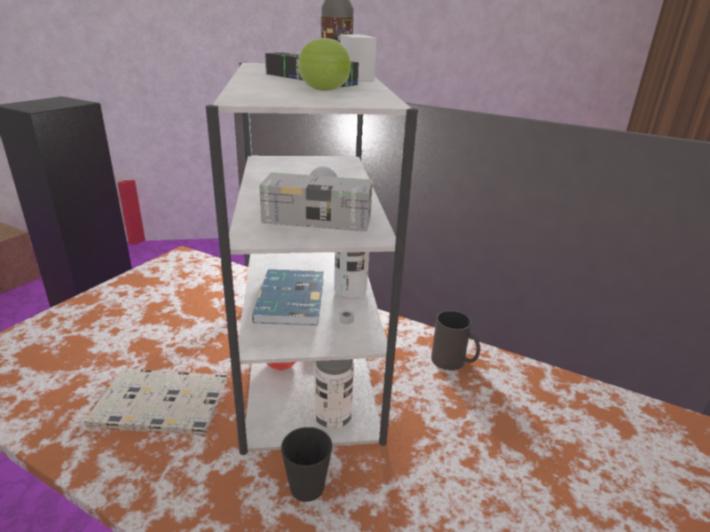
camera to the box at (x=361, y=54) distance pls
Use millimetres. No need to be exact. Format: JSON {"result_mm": 876}
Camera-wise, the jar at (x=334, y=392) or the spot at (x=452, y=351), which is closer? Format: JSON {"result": "jar at (x=334, y=392)"}
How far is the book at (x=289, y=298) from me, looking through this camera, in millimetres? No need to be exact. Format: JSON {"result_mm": 980}
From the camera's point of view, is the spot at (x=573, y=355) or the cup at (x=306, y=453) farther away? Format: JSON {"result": "spot at (x=573, y=355)"}
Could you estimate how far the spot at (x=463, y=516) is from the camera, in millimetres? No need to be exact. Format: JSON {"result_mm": 834}
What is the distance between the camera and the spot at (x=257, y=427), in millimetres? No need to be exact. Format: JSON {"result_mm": 979}
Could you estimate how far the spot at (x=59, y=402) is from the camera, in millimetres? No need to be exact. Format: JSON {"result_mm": 1031}
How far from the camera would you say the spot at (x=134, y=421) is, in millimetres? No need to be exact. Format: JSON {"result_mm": 973}
